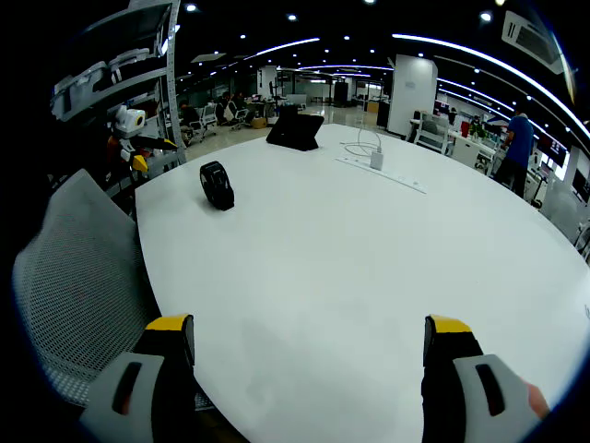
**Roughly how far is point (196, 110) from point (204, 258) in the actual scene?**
I'd say 5.07m.

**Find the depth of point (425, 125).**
Estimated at 2.33m.

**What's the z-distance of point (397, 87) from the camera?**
It's roughly 3.82m from the lens.

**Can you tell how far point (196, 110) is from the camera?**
Close to 3.65m.

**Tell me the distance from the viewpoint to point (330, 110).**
Roughly 5.17m.

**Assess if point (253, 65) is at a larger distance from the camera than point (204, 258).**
yes

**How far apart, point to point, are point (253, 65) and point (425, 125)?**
I get 5.82m.

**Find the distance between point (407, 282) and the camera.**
Roughly 0.24m.

